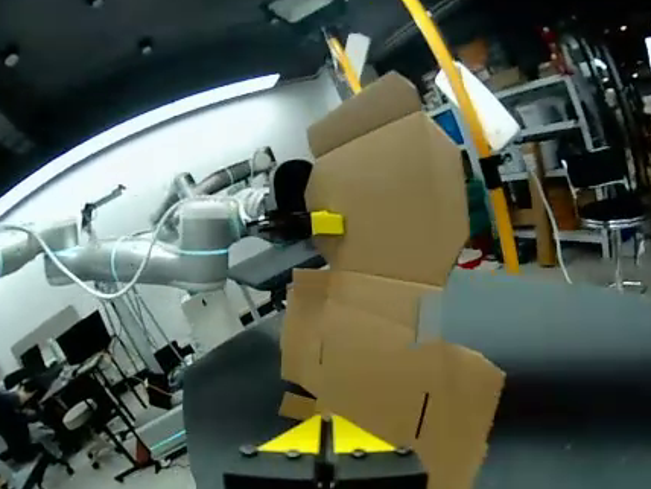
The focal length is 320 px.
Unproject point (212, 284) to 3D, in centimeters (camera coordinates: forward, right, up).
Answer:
(57.9, -21.6, -7.1)

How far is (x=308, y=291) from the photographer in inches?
16.81

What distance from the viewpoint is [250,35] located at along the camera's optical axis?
2.836 m

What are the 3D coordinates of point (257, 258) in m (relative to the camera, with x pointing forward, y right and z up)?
(2.363, -0.507, -0.097)

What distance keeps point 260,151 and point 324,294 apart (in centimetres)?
130.5

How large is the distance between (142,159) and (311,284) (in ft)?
10.574

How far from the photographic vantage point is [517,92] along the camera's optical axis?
78.50 inches

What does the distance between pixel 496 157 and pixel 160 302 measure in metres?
3.041

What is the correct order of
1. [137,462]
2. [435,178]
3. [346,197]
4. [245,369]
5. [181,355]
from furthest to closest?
[181,355], [137,462], [245,369], [346,197], [435,178]

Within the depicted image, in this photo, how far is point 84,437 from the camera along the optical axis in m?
1.859

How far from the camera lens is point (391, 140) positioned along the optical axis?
0.268 m

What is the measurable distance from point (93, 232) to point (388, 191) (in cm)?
194.0

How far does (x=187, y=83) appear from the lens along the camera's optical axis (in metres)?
3.122

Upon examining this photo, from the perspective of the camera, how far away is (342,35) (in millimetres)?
1085

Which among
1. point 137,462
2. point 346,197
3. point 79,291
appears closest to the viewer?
point 346,197

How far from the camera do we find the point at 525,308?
1.529 feet

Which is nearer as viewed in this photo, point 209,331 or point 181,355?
point 181,355

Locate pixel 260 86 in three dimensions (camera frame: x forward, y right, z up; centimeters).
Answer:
(317.2, -69.1, 177.1)

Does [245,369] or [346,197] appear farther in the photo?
[245,369]

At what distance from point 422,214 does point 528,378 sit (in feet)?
0.866

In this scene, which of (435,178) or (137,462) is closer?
(435,178)

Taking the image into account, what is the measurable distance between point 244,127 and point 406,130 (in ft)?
11.414

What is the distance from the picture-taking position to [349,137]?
12.73 inches
